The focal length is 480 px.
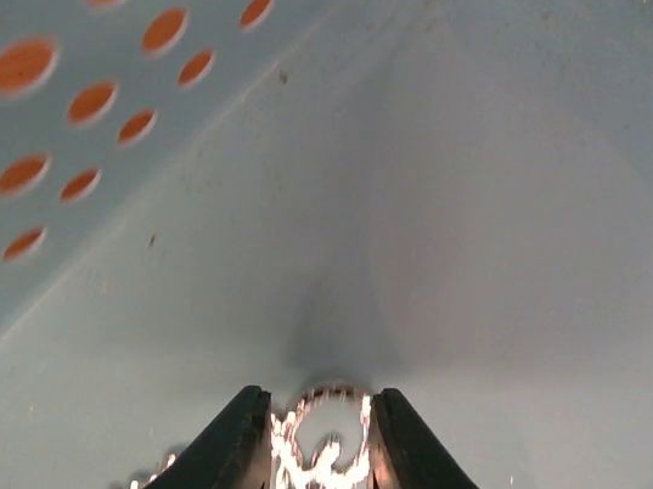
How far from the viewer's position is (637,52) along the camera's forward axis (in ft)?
0.35

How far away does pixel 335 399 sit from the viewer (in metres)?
0.11

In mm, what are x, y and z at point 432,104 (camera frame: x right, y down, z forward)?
(24, -32, 107)

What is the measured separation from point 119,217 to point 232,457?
0.210ft

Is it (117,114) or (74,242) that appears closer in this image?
(117,114)

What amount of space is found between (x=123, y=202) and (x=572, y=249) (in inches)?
4.06

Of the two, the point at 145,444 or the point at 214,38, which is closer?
the point at 214,38

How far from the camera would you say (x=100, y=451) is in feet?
0.36

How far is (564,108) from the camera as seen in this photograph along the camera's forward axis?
108mm

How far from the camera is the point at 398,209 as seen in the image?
0.357 ft

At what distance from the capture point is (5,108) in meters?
0.06

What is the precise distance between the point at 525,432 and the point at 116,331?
10.0cm

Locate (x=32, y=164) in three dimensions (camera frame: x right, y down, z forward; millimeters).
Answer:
(-44, -12, 69)

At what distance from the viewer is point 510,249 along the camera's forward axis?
111 millimetres

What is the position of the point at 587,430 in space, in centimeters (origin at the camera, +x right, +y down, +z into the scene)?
(6.3, 4.5, 11.5)

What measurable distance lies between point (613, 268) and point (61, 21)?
0.387 ft

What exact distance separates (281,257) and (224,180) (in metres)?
0.02

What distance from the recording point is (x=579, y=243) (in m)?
0.11

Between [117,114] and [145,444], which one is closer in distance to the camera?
[117,114]

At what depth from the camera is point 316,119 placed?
106 mm

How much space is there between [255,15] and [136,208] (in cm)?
5.0
